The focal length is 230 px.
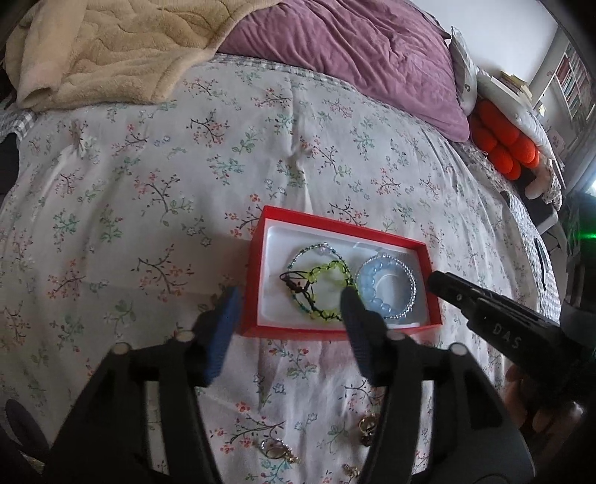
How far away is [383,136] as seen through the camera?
34.2 centimetres

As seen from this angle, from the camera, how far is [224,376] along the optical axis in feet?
0.480

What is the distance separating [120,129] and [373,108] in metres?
0.442

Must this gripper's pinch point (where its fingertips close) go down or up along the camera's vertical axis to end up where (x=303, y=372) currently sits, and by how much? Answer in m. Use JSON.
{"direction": "down", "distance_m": 0.081}

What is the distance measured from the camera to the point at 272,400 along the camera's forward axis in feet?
0.484

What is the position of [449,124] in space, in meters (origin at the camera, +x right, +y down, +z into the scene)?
(0.510, -0.346, 0.529)

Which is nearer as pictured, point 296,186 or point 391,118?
point 296,186

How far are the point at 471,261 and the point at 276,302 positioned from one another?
0.366 meters

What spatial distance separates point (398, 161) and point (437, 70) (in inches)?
19.85

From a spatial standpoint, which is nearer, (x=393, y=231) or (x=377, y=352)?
(x=377, y=352)

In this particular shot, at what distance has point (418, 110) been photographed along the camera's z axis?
19.61 inches

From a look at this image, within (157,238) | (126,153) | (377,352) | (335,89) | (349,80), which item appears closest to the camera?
(377,352)

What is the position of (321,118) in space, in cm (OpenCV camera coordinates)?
(4.9, -17.1, 30.5)

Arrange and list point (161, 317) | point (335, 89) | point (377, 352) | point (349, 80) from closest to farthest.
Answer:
point (377, 352) < point (161, 317) < point (335, 89) < point (349, 80)

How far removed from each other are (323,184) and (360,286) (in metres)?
0.144

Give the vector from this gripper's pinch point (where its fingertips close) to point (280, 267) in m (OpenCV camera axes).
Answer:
(-0.006, -0.010, 0.042)

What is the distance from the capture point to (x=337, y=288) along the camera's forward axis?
180 mm

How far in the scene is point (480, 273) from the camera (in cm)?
30.5

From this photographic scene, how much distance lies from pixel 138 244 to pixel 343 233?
18.8 centimetres

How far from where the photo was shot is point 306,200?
0.834ft

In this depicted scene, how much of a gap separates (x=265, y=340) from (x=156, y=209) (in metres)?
0.160

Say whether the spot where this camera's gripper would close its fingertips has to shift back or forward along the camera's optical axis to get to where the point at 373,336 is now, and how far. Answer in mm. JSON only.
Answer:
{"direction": "back", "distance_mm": 57}

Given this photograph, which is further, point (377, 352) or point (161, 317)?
point (161, 317)

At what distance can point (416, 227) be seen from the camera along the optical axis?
296 mm

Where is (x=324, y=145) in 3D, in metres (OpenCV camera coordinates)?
(0.050, -0.124, 0.298)

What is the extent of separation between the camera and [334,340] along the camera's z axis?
0.608 feet

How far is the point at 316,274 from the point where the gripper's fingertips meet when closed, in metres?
0.053
